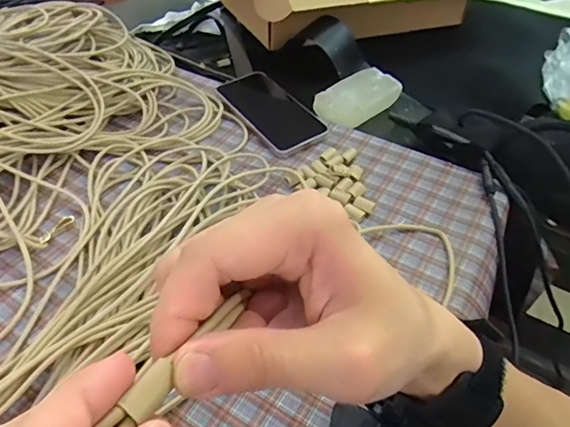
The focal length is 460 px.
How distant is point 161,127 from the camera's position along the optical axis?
1.795ft

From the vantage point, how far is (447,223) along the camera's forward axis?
0.44 meters

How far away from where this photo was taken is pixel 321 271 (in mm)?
177

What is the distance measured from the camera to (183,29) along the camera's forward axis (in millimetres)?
786

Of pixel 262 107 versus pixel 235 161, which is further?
pixel 262 107

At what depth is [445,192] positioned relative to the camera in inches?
18.38

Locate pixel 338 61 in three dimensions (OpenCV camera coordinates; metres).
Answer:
(0.073, -0.207, 0.627)

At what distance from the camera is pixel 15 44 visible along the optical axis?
1.699ft

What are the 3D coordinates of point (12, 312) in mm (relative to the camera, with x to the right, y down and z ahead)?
(-223, 81, 377)

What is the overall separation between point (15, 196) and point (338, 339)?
1.404 ft

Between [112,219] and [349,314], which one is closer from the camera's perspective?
[349,314]

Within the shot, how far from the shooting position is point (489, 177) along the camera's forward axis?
1.540 ft

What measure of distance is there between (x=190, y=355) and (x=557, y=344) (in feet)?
2.25

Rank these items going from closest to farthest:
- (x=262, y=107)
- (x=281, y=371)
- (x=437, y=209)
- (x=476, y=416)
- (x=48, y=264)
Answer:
(x=281, y=371)
(x=476, y=416)
(x=48, y=264)
(x=437, y=209)
(x=262, y=107)

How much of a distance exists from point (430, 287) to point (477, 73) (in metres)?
0.46

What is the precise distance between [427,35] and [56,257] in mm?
673

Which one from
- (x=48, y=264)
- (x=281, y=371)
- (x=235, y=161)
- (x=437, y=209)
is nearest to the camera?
(x=281, y=371)

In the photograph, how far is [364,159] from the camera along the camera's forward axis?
1.651 ft

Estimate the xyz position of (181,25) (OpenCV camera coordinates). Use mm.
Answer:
(-175, -317, 778)

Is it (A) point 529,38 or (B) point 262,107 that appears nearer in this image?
(B) point 262,107

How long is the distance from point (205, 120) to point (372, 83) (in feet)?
0.77

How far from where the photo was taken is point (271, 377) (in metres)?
0.16

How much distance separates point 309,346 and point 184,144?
0.39 meters
